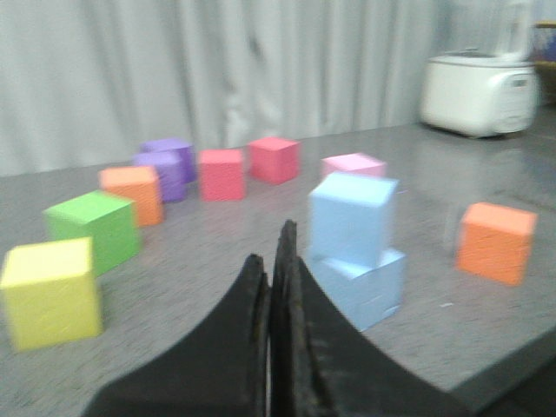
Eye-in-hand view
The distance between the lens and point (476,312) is 39.6 centimetres.
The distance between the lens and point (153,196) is 52.9 centimetres.
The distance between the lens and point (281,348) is 9.7 centimetres.
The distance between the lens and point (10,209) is 57.7 centimetres.
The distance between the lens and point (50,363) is 32.4 centimetres.
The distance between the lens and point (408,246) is 51.0 centimetres.
